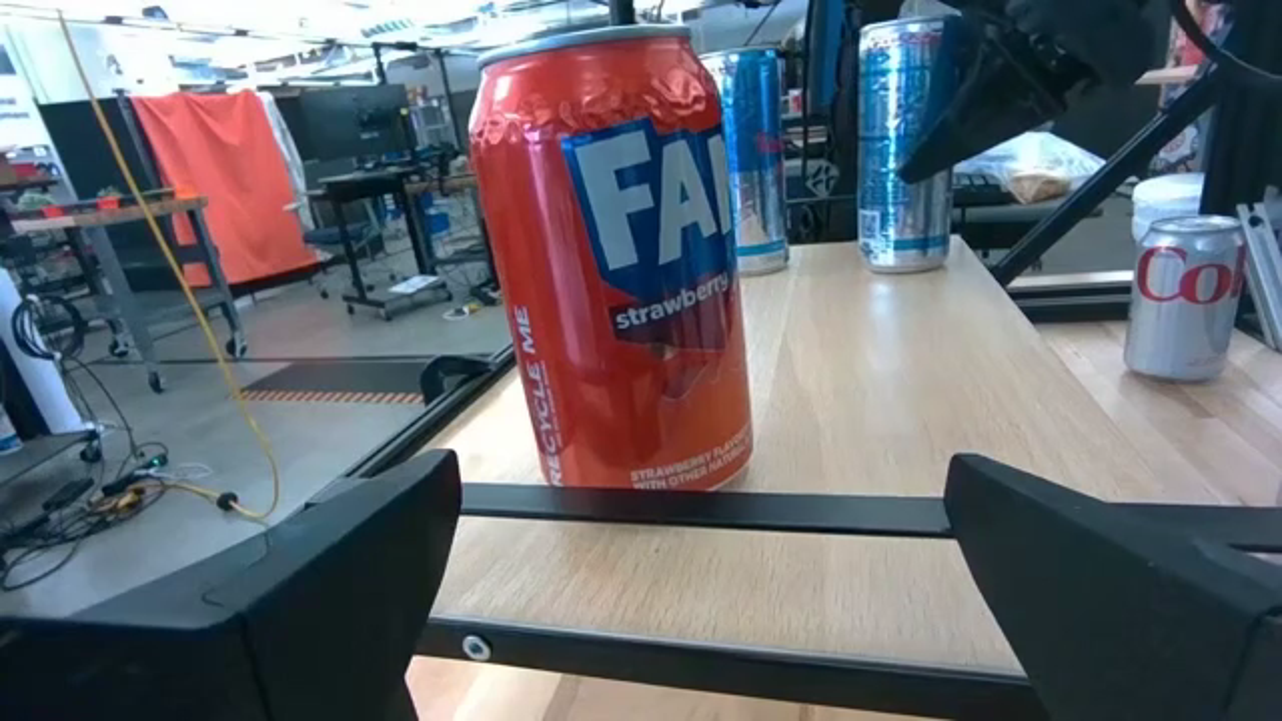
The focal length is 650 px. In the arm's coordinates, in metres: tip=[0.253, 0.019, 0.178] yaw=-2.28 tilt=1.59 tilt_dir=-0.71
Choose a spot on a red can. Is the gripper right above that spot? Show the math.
Red can: at (609, 261)
Going straight down, the gripper lands at: (727, 695)
Offset right in the picture ≈ -0.016 m
Offset up in the picture ≈ 0.055 m
Picture right, in the arm's axes = (cos(yaw), sin(yaw)) = (cos(-2.28), sin(-2.28)) = (-0.651, -0.759)
Picture up, in the arm's axes = (-sin(yaw), cos(yaw)) = (0.759, -0.651)
Move = offset right × picture right + offset up × picture up = -0.016 × (-0.651, -0.759) + 0.055 × (0.759, -0.651) = (0.052, -0.024) m
New position = tip + move = (0.253, 0.019) + (0.052, -0.024) = (0.305, -0.005) m
Length of the move = √(0.052² + (-0.024)²) = 0.057 m
Lined up (within 0.02 m)? 0.057 ≥ 0.02, so no
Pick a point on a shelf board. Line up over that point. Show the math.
Shelf board: at (904, 357)
Going straight down, the gripper lands at: (727, 695)
Offset right in the picture ≈ 0.093 m
Offset up in the picture ≈ 0.159 m
Picture right, in the arm's axes = (cos(yaw), sin(yaw)) = (cos(-2.28), sin(-2.28)) = (-0.651, -0.759)
Picture up, in the arm's axes = (-sin(yaw), cos(yaw)) = (0.759, -0.651)
Move = offset right × picture right + offset up × picture up = 0.093 × (-0.651, -0.759) + 0.159 × (0.759, -0.651) = (0.060, -0.174) m
New position = tip + move = (0.253, 0.019) + (0.060, -0.174) = (0.313, -0.155) m
Length of the move = √(0.060² + (-0.174)²) = 0.184 m
Lined up before the move (within 0.02 m)? 0.184 ≥ 0.02, so no
